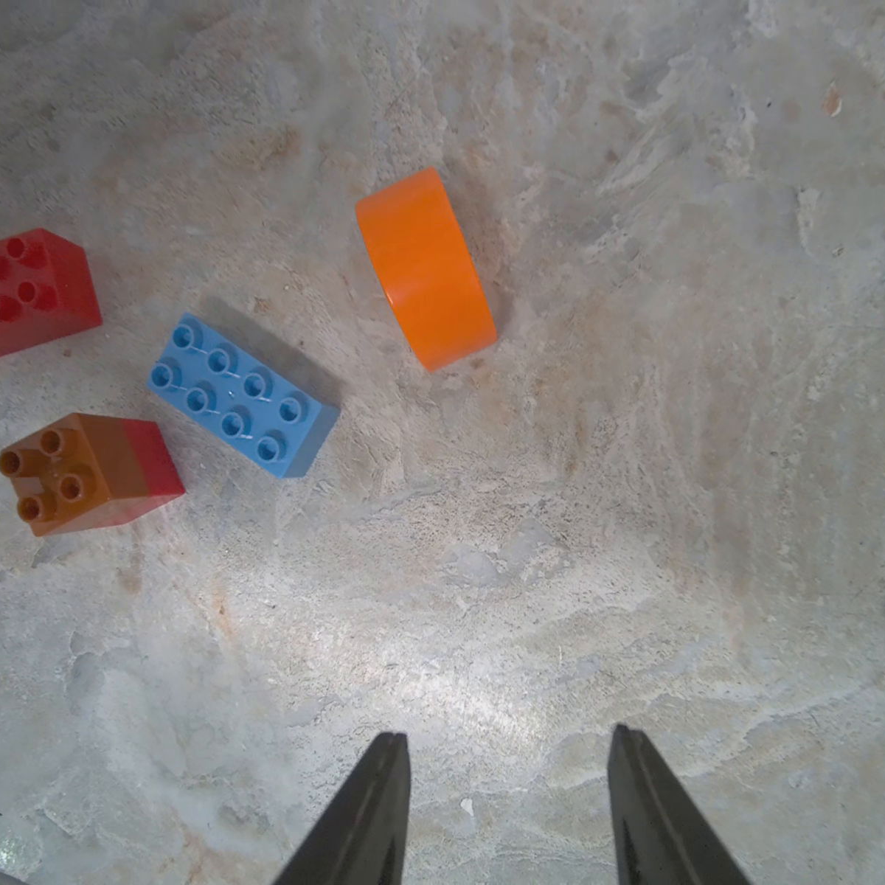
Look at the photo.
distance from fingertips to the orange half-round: 14.3 centimetres
